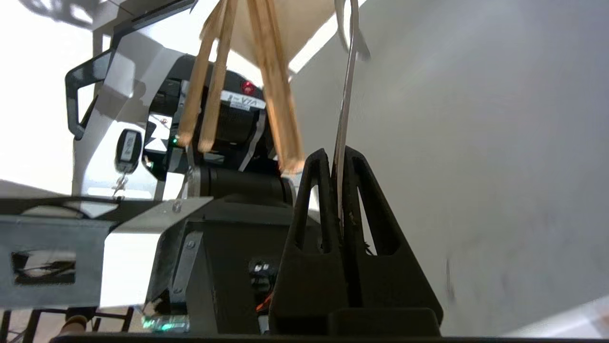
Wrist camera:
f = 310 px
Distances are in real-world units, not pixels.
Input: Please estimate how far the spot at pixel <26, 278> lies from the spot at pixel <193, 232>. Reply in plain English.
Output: About 179 millimeters.
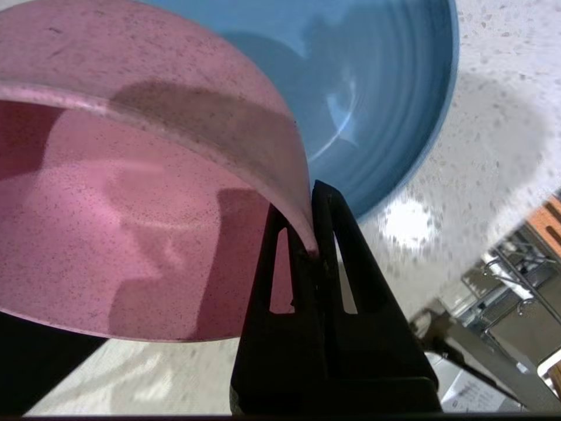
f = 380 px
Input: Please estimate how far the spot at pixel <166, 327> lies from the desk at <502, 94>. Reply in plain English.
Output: About 207 millimeters.
